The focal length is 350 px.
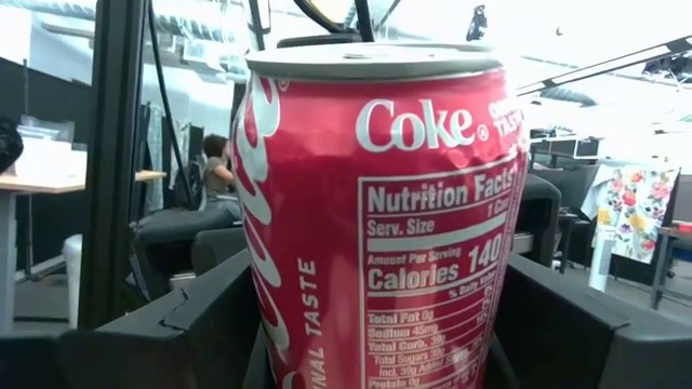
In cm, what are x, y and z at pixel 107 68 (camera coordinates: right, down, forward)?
(-23.2, -12.5, 33.9)

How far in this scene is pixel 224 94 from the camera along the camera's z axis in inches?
178.89

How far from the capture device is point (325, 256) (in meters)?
0.060

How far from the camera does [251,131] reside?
2.39 inches

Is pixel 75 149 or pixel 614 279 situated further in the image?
pixel 614 279

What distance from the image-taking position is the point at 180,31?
4.347m

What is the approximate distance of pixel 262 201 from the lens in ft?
0.201

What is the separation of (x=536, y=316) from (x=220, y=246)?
0.383ft

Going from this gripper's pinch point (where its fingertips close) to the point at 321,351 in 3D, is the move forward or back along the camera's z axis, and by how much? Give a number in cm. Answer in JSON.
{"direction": "back", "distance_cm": 4.0}

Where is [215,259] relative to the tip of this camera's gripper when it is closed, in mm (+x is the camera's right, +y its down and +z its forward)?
(-64, 8, 35)

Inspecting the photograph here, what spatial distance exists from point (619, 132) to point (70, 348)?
5.474 m

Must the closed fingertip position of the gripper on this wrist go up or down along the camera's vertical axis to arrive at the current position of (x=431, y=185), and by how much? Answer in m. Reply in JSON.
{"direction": "up", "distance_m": 0.020}

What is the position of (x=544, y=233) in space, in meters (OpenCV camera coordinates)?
(0.098, 0.019, 0.170)

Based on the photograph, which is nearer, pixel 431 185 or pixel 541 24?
pixel 431 185

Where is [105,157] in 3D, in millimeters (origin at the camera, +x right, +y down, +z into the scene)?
(-238, -39, 346)

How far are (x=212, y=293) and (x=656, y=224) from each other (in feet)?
15.786

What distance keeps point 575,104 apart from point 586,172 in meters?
0.917

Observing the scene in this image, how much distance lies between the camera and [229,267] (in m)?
0.086

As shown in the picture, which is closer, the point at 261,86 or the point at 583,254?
the point at 261,86

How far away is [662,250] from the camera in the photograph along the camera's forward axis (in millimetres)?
3521

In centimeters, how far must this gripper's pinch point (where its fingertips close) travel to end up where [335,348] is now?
4.4

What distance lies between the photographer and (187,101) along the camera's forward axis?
4.554 meters

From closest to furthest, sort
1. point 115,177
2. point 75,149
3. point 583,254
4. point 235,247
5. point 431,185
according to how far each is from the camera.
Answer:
point 431,185
point 235,247
point 115,177
point 75,149
point 583,254

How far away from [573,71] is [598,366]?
4.597 meters

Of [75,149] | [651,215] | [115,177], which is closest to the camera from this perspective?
[115,177]

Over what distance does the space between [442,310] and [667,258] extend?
476.2 cm

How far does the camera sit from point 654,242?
11.739 ft
